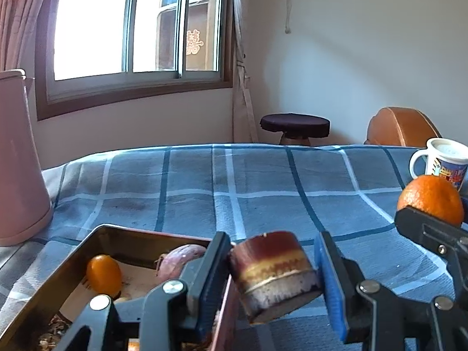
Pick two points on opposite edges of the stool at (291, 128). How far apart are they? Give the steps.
Real size ≈ 56.1 cm
Endpoints: (261, 127), (329, 131)
Size in pixels = √((329 - 261)² + (131 - 127)²) = 68 px
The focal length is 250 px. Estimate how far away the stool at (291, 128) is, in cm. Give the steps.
Depth = focal length × real size / size in pixels = 250 × 56.1 / 68 = 206.2 cm
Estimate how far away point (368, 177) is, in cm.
43.0
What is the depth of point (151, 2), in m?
1.239
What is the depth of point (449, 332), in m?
0.049
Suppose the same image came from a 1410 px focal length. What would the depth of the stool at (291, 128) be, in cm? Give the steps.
Depth = focal length × real size / size in pixels = 1410 × 56.1 / 68 = 1163.2 cm
